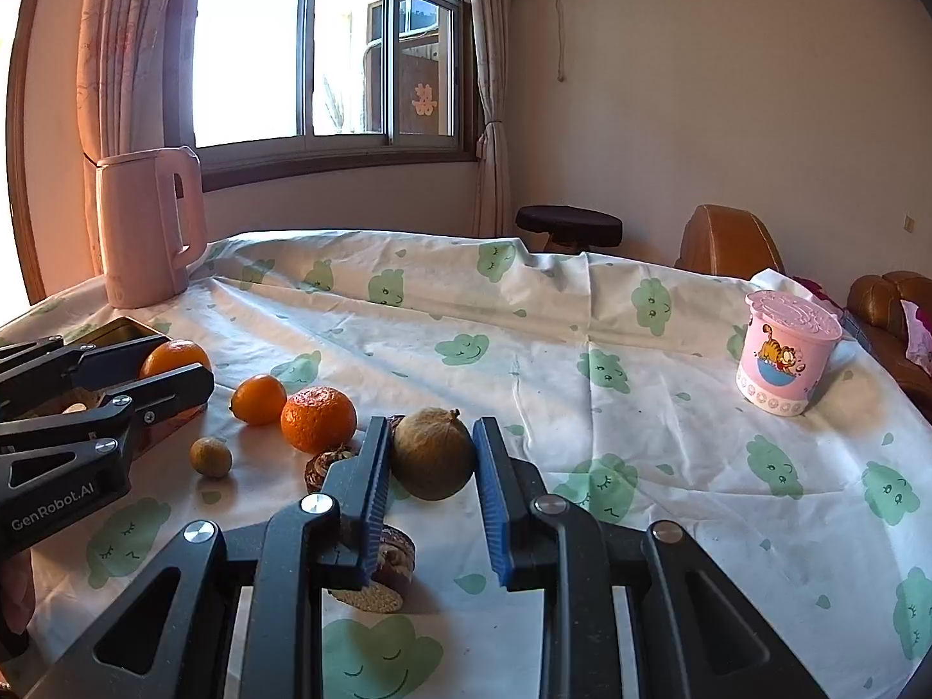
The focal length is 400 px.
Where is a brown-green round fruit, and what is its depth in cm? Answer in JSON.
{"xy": [432, 450], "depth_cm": 10.6}
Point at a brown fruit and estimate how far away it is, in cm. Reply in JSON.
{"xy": [208, 456], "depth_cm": 19.4}
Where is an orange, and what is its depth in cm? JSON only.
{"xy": [319, 418], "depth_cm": 21.6}
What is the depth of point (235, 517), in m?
0.177
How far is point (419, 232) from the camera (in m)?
2.052
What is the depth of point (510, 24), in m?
2.037
